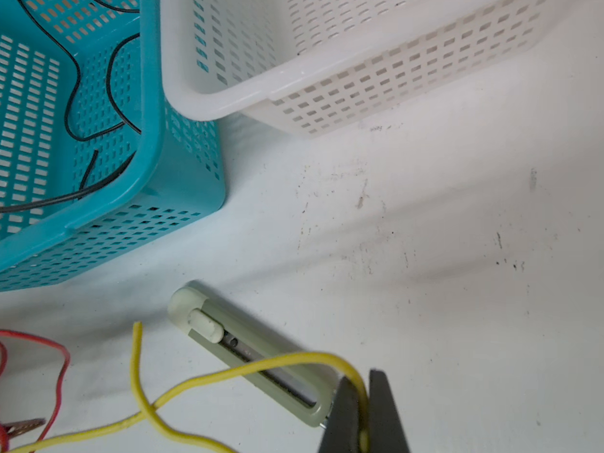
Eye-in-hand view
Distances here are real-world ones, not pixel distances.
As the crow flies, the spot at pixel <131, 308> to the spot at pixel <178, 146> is 0.153m.
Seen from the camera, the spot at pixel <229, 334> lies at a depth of 0.249m.
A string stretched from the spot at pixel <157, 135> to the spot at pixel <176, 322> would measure 0.140m.
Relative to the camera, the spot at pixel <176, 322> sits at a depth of 0.270m.
